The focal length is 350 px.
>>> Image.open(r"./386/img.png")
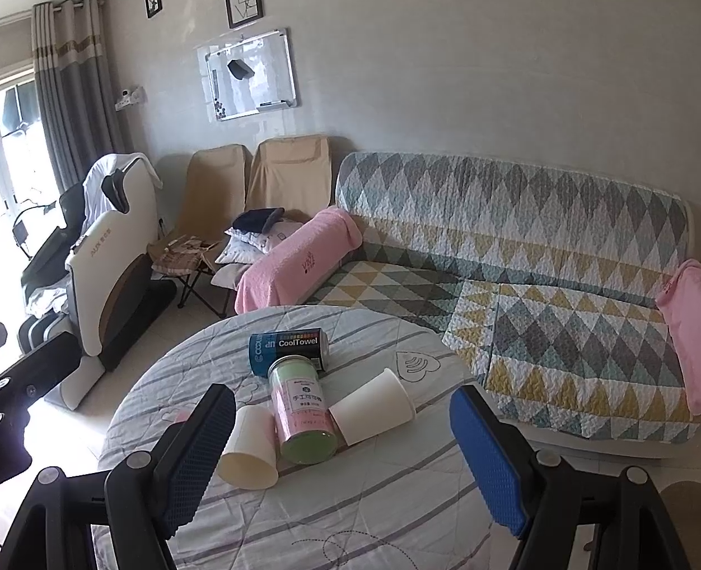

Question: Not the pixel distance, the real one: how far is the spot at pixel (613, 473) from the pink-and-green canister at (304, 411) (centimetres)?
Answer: 123 cm

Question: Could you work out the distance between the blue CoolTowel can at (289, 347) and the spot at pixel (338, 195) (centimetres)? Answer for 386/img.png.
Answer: 115 cm

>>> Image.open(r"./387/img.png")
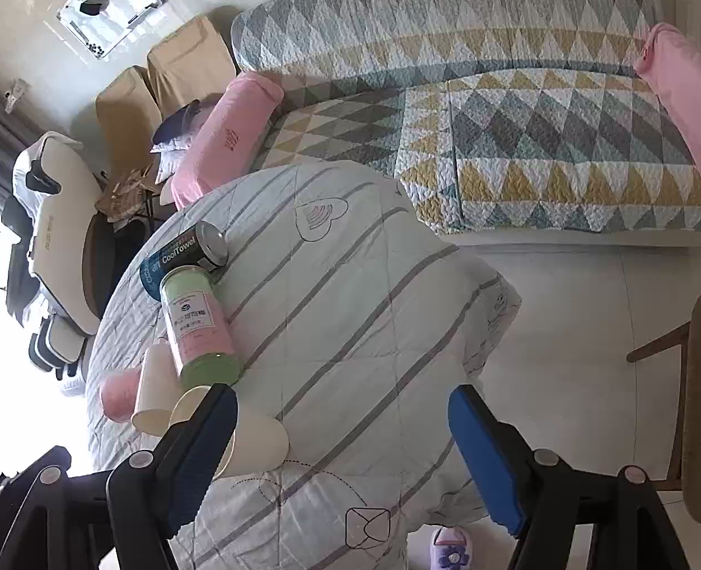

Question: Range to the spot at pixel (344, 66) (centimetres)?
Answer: 107 cm

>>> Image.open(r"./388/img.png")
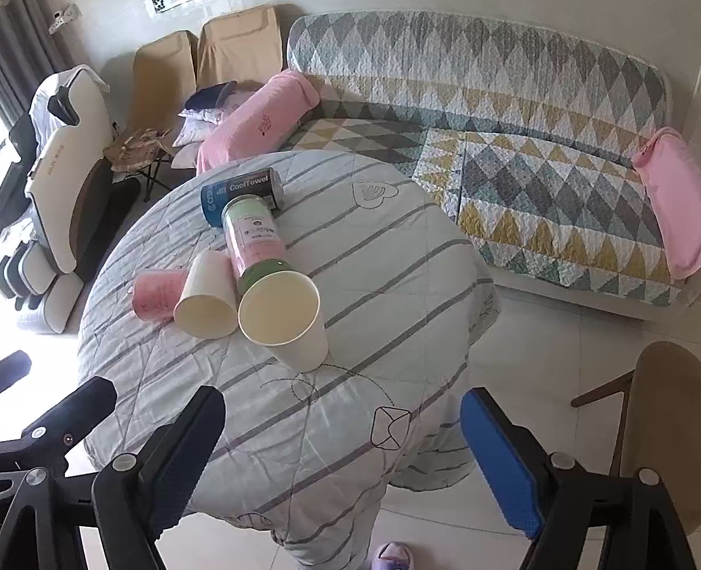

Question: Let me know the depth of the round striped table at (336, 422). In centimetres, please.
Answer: 31 cm

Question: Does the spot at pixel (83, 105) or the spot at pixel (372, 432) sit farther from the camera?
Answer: the spot at pixel (83, 105)

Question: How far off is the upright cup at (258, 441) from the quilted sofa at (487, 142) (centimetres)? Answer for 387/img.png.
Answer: 84 cm

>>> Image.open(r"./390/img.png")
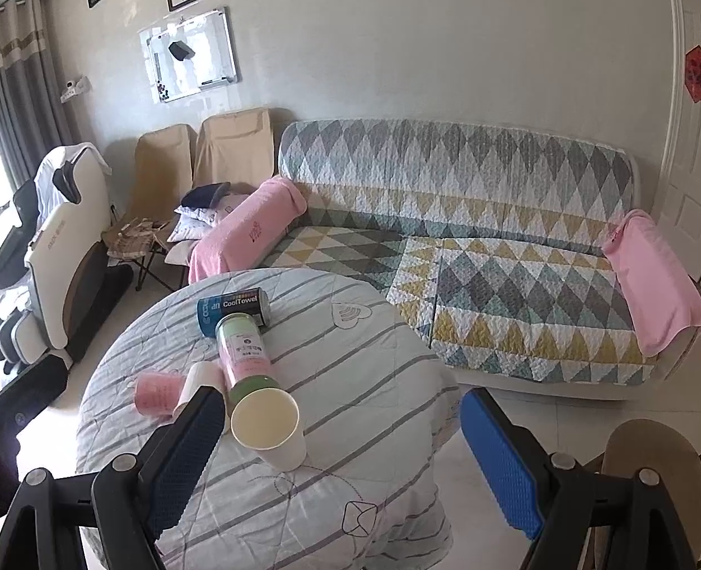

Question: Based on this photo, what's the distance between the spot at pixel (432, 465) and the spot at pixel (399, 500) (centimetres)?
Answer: 8 cm

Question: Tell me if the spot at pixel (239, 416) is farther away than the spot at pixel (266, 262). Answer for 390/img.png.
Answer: no

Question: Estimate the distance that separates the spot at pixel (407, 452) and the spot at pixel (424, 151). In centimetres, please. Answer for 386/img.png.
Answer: 137 cm

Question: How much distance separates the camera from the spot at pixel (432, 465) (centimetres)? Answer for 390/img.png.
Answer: 40 cm

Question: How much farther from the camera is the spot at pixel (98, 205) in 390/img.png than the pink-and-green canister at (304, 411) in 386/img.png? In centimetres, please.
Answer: 132 cm

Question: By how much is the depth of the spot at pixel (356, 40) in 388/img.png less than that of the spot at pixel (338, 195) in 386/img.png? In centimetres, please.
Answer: 40 cm

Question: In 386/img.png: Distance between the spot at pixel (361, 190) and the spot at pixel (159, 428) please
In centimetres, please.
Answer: 126 cm

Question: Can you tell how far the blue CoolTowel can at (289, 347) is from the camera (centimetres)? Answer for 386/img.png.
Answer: 48 cm

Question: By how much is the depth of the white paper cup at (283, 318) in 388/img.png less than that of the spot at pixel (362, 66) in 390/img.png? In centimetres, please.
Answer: 102 cm

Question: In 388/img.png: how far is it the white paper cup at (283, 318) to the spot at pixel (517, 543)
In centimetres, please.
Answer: 98 cm

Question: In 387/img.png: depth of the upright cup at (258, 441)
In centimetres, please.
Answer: 25 cm

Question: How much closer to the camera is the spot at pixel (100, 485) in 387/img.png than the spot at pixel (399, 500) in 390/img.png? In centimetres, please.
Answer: 28 cm

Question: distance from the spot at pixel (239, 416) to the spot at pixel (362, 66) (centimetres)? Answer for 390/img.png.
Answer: 149 cm

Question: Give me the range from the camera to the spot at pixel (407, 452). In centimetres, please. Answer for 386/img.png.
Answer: 38 cm

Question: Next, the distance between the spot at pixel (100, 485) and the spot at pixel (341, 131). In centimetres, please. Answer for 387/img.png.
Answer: 114 cm

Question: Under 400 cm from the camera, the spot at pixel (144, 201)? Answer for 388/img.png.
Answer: yes

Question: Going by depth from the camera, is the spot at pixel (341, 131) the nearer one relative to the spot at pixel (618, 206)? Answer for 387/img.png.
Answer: no

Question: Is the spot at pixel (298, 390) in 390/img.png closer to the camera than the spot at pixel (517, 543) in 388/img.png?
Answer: yes

